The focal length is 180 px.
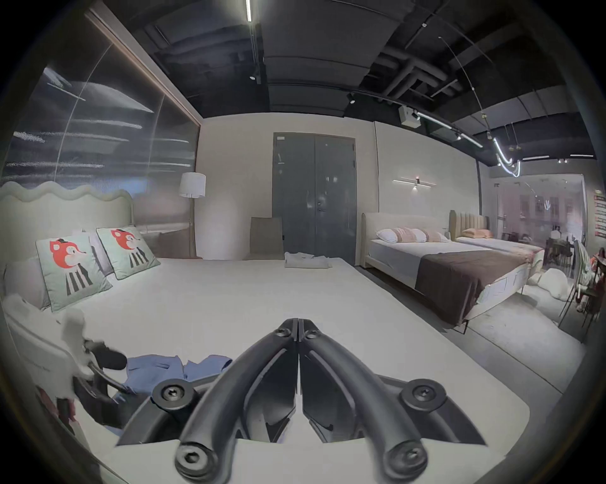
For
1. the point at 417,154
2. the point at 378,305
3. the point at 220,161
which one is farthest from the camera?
the point at 417,154

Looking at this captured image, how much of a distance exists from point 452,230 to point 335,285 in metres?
3.97

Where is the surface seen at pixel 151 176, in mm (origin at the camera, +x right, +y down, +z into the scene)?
(-1785, -787, 1530)

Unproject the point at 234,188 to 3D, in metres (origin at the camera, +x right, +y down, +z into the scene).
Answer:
(-1.117, -0.887, 2.716)

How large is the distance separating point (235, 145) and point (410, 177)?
3316 mm

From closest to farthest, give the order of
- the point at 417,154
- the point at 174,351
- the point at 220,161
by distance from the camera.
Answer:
1. the point at 174,351
2. the point at 220,161
3. the point at 417,154

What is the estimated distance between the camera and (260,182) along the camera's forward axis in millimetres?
2764

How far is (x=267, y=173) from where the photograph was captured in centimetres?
275.9

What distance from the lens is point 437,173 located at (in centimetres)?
306.3

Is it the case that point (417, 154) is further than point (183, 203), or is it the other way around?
point (417, 154)

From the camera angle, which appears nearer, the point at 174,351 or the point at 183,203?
the point at 174,351

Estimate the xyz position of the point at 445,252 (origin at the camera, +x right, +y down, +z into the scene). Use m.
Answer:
(1.606, 0.106, 1.612)

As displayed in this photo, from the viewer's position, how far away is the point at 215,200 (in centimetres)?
268.7

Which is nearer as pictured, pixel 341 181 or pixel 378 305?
pixel 378 305

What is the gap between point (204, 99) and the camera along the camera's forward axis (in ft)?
7.92

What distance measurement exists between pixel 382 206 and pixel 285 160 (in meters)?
1.89

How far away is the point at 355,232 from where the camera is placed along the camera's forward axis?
305.8cm

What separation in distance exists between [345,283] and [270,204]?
2255 millimetres

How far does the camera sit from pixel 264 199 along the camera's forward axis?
110.53 inches

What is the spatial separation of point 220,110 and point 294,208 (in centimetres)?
237.6

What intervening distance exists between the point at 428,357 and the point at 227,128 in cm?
361.5

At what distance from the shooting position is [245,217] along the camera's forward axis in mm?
2790

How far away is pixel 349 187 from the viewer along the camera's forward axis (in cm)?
294.5
